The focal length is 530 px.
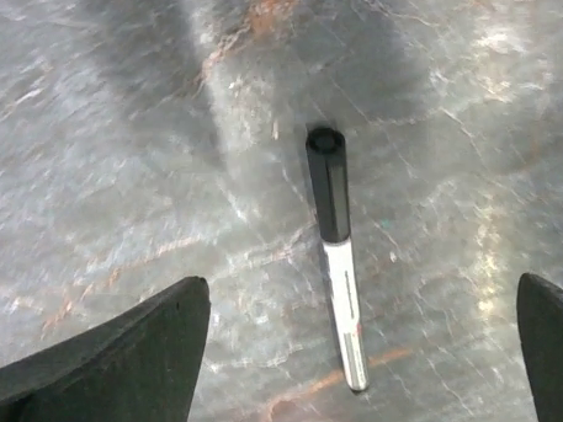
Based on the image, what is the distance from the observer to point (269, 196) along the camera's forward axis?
184mm

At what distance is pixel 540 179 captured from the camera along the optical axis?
7.07 inches

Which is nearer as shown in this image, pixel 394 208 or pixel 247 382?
pixel 394 208

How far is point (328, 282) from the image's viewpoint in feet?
0.697

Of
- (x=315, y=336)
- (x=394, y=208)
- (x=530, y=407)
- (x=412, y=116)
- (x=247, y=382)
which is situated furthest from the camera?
(x=530, y=407)

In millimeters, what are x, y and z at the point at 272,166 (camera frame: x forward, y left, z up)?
(176, 2, 14)

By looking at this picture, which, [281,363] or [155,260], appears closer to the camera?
[155,260]

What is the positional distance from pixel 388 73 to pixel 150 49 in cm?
6.6

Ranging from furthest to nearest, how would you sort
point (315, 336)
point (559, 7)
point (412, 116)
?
point (315, 336) > point (412, 116) > point (559, 7)

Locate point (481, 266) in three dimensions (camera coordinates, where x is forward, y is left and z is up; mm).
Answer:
(208, -81, -23)

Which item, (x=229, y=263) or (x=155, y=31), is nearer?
(x=155, y=31)

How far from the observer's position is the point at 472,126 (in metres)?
0.166

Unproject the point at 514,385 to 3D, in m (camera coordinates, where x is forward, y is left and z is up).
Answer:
(0.268, -0.125, -0.094)

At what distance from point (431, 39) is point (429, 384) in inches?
7.20

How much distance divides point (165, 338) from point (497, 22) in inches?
4.74

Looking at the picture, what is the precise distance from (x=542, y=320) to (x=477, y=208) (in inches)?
3.07

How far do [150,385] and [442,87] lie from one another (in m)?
0.114

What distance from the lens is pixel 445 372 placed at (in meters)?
0.257

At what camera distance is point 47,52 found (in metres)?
0.152

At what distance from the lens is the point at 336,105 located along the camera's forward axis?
161mm

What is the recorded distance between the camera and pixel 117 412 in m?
0.100

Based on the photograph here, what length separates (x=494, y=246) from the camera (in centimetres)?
20.1

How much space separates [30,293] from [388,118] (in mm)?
147
